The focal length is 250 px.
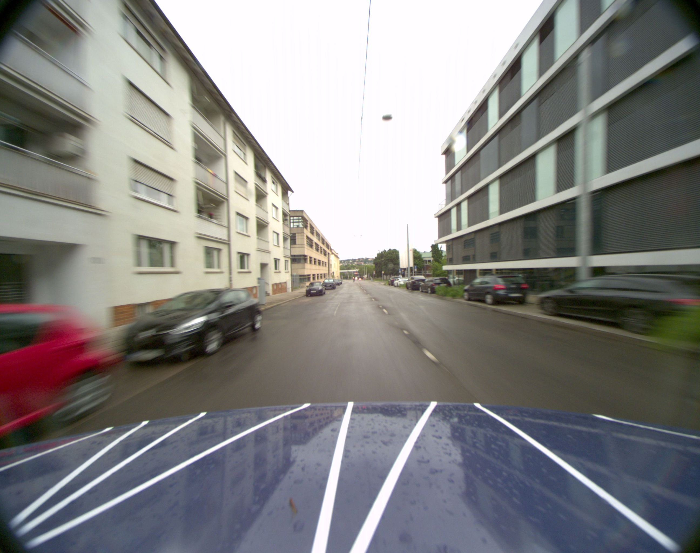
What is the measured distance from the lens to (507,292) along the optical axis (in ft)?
37.9

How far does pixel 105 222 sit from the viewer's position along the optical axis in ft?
25.6

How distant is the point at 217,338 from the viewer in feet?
18.8

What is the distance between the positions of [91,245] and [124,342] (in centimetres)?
498

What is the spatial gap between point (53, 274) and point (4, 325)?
6.83 metres

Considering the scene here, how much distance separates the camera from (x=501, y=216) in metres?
18.7

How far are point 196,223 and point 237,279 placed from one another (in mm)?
5160

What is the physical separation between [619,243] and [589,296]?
245 inches

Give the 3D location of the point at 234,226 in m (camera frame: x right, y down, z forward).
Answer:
(-7.77, -3.48, 16.29)

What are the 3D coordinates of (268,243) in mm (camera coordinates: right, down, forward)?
(-7701, -3343, 22720)

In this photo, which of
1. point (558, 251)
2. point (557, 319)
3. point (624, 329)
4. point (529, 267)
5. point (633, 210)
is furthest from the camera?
point (529, 267)

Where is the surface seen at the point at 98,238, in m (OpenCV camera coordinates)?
(-7.79, -1.27, 7.58)

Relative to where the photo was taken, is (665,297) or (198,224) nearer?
(665,297)

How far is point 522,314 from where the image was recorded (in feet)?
31.7

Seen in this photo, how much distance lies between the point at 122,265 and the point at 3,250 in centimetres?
249

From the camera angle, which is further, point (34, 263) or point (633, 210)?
point (633, 210)

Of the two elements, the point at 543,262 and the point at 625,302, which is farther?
the point at 543,262

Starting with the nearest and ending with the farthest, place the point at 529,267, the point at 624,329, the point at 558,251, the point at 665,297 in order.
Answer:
the point at 665,297 < the point at 624,329 < the point at 558,251 < the point at 529,267

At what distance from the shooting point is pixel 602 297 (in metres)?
6.76

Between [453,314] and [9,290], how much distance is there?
13.8 m

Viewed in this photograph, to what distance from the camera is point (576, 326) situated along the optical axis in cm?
746

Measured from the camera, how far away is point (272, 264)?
2386 centimetres

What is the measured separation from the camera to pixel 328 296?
2288 centimetres
